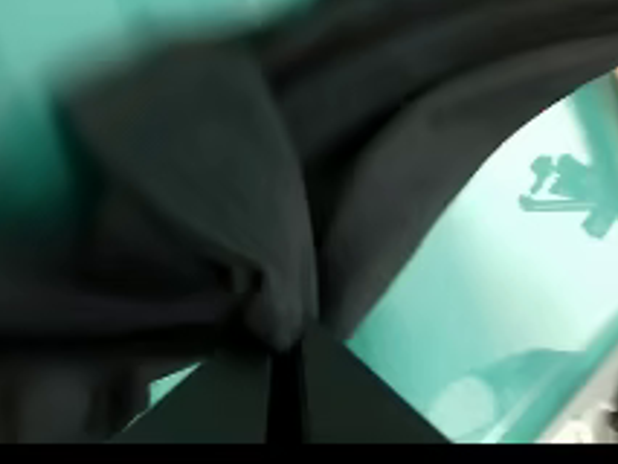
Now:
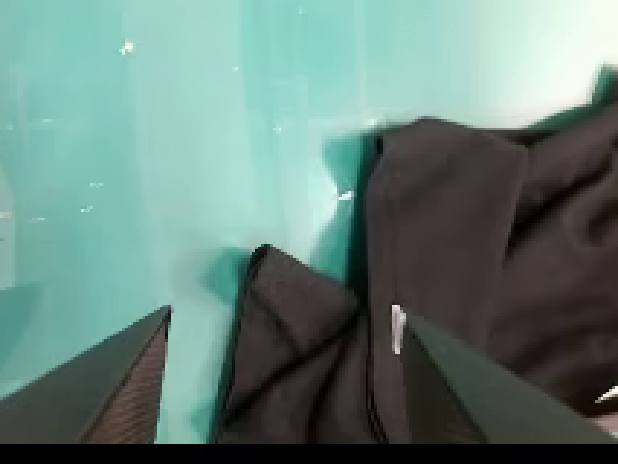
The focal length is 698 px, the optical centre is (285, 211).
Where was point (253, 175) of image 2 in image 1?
out of view
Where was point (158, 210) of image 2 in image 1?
out of view
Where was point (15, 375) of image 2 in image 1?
out of view
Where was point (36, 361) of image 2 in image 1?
out of view
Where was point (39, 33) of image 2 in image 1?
out of view
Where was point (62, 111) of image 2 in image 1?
out of view
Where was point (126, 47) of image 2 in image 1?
out of view
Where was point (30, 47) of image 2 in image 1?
out of view
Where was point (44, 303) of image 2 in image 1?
out of view
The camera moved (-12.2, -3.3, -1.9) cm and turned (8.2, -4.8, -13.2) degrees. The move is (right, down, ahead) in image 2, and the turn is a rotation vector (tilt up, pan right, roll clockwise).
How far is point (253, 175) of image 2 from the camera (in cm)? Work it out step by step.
Same point in image 1: out of view, so can't triangulate
Depth by eye: about 33.4 cm
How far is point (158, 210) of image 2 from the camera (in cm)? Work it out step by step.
Same point in image 1: out of view, so can't triangulate
Depth by eye: about 31.2 cm
